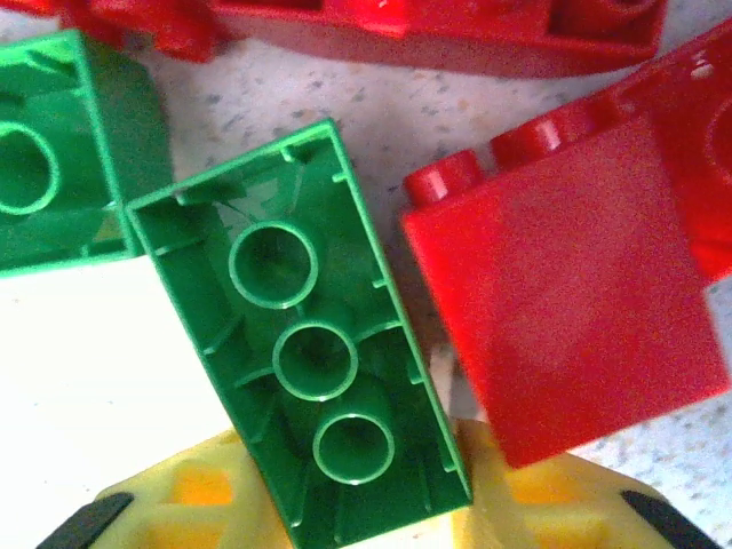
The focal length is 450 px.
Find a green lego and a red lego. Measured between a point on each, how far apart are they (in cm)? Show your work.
Green lego: at (263, 246), depth ≈ 7.9 cm
Red lego: at (565, 279), depth ≈ 5.6 cm
Gap across the image ≈ 4.3 cm
Depth gap = 7.9 − 5.6 = 2.3 cm
Straight-line distance = √(gap across the image² + depth gap²) = √(4.3² + 2.3²) = 4.9 cm
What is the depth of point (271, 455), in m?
0.075
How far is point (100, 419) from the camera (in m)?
0.096
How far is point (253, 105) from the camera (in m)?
0.083
